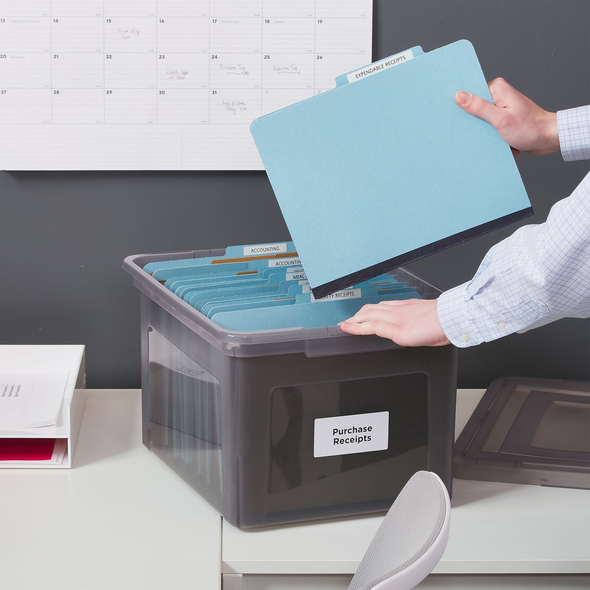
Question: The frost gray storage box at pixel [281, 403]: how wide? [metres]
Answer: The frost gray storage box at pixel [281, 403] measures 0.38 metres across.

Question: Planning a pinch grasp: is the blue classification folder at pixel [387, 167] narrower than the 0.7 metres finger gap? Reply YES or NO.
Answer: YES

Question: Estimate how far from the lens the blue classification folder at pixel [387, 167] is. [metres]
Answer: As far as I can tell, the blue classification folder at pixel [387, 167] is 1.35 metres from the camera.

